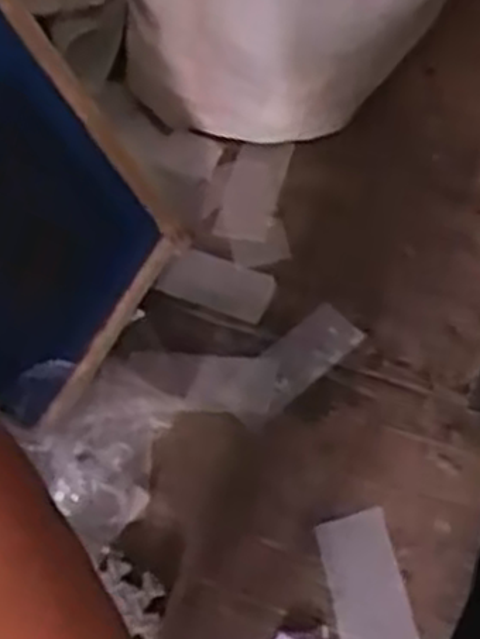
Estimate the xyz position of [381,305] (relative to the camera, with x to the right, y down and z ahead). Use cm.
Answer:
(23.8, -2.3, 164.9)

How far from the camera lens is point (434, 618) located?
57.52 inches

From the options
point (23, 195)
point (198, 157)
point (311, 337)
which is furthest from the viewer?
point (198, 157)

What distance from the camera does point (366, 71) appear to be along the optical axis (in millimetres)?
1685

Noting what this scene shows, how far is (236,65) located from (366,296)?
0.47 m

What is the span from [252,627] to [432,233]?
0.70m

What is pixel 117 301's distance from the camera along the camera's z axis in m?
1.61

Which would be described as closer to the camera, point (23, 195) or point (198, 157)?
point (23, 195)

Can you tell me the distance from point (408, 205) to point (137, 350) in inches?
20.70

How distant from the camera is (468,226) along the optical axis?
1696mm

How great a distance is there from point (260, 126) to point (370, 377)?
1.709 feet

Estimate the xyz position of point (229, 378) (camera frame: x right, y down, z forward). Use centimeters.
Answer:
(-1.6, 9.4, 162.6)

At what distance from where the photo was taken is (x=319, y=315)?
1.67m

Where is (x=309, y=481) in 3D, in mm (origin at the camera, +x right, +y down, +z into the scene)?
(108, 244, 1536)

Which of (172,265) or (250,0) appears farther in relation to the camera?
(172,265)

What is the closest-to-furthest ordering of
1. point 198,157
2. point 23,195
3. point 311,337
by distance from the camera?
point 23,195 < point 311,337 < point 198,157

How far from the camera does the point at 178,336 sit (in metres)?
1.67

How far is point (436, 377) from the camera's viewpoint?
158.3 centimetres

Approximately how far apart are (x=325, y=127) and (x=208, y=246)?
1.003ft

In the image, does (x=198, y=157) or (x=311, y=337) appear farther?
(x=198, y=157)

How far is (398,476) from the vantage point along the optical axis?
151.8 centimetres

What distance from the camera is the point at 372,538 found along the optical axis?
147.5 cm

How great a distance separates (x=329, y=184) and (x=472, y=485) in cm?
59.9
